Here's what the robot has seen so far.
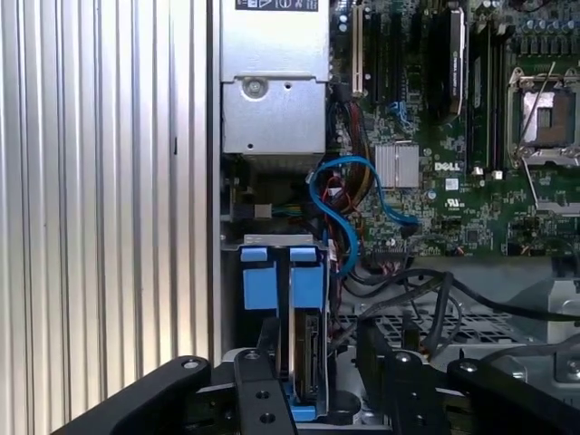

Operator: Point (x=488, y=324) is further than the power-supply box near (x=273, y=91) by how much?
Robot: 12 cm.
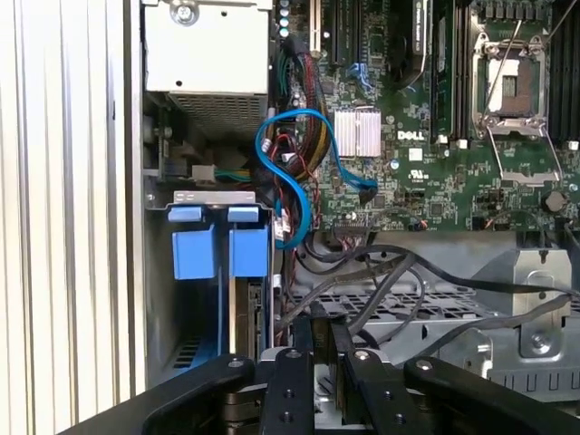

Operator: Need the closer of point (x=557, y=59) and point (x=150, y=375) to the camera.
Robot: Point (x=150, y=375).
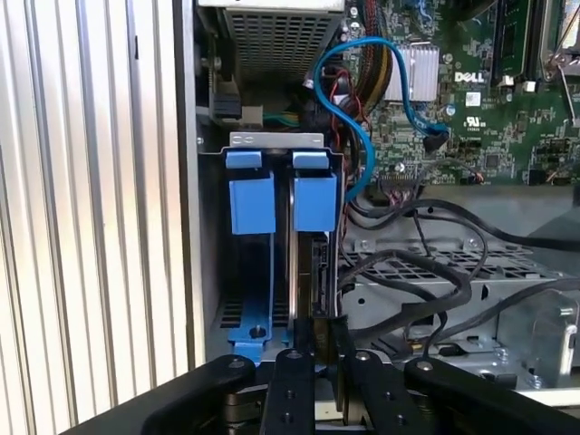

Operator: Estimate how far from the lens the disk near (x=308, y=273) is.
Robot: 18 cm.
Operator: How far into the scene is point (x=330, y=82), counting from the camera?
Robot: 26 cm.
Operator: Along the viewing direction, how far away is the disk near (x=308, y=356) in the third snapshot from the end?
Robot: 24 cm.
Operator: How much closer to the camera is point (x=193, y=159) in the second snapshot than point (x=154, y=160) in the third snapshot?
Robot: 5 cm.
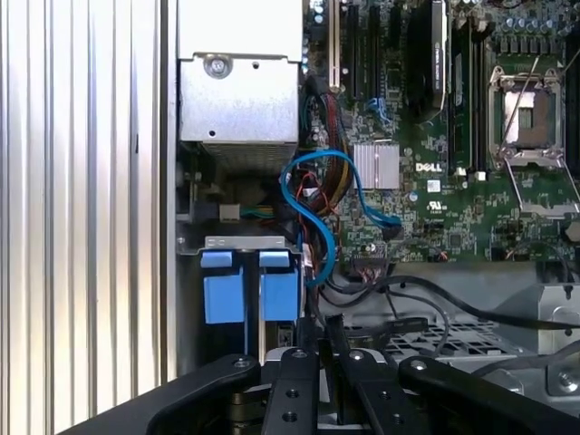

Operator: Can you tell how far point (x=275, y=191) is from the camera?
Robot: 33 cm.
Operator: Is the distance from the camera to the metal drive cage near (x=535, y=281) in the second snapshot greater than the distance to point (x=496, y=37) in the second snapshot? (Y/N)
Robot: N.
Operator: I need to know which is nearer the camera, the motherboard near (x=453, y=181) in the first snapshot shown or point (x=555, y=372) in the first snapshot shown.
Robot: Point (x=555, y=372) in the first snapshot shown.
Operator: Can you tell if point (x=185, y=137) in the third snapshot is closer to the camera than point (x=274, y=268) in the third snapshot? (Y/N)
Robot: Y.
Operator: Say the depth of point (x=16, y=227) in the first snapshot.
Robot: 38 cm.
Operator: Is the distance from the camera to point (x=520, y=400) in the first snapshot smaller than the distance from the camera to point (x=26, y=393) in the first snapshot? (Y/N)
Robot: Y.
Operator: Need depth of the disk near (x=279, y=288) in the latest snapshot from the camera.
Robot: 20 cm.
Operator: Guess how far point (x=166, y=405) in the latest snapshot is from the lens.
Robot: 9 cm.
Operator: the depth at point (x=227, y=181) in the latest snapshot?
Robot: 30 cm.
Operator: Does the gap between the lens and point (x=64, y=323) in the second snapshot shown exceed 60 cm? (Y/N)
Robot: N.
